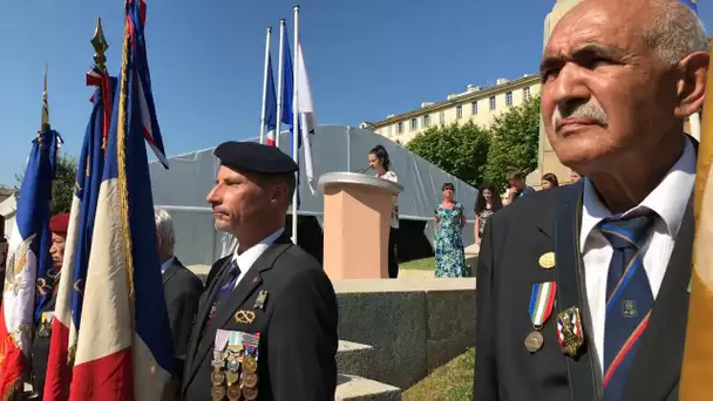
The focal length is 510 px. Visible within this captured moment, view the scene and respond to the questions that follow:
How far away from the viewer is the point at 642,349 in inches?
40.0

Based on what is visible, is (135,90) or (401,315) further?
(401,315)

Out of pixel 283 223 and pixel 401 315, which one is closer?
pixel 283 223

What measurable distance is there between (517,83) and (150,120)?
69357 millimetres

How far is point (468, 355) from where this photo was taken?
16.7 feet

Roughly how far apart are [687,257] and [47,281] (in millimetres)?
4606

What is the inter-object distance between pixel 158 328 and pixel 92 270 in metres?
0.44

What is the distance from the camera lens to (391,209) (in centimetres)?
711

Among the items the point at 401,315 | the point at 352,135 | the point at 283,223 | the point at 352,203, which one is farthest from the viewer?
the point at 352,135

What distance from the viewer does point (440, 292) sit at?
506 cm

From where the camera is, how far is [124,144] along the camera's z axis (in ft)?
8.72

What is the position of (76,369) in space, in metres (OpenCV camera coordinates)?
(-1.30, 0.79, 2.38)

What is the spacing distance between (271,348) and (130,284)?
2.74 feet

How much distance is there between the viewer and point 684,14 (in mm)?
1188

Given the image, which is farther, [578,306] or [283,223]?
[283,223]

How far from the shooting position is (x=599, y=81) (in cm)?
115

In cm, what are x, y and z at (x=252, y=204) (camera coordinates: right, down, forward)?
(-52, 2, 255)

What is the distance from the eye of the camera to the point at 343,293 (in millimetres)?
4434

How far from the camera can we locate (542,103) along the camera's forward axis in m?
1.32

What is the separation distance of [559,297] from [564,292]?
0.05 feet

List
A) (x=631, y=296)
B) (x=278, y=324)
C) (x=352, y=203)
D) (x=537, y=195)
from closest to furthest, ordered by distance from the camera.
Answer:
(x=631, y=296), (x=537, y=195), (x=278, y=324), (x=352, y=203)

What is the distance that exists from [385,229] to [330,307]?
15.4 ft

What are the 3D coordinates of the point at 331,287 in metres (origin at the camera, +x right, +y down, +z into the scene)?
(-0.12, 0.41, 2.41)
